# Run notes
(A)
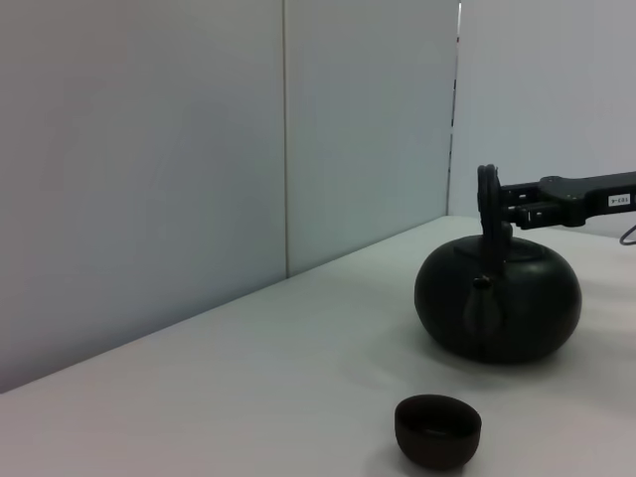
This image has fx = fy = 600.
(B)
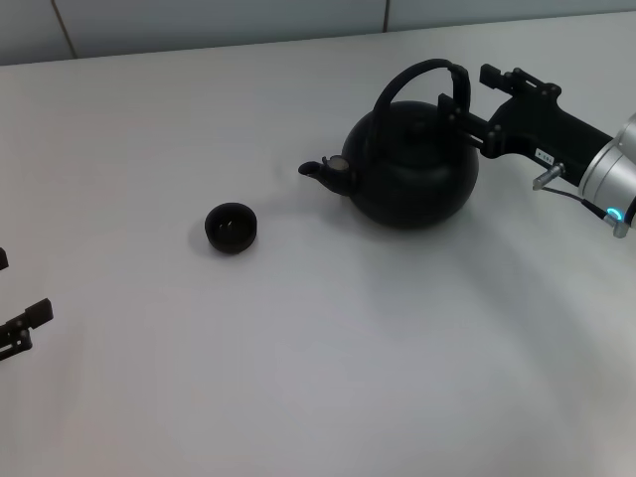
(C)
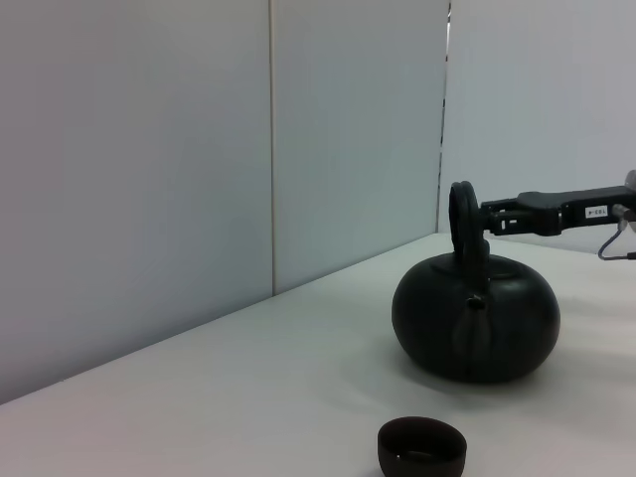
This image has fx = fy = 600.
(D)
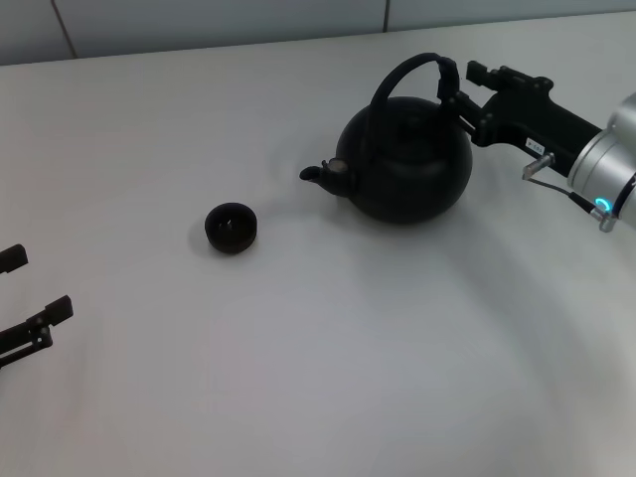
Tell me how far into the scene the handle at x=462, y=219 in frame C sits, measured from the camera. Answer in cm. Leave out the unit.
46.2
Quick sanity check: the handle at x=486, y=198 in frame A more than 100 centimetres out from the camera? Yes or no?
no
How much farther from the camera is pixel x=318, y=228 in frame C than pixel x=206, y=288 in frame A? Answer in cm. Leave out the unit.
13.2
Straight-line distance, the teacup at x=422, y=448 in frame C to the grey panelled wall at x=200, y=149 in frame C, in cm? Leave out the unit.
34.1
